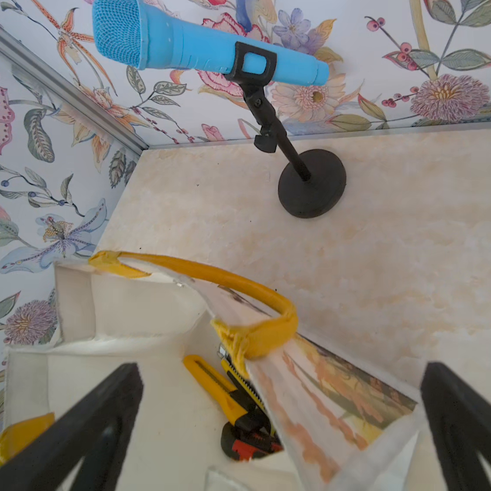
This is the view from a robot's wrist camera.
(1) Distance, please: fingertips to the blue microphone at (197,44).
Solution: The blue microphone at (197,44) is located 10.2 in from the end effector's fingertips.
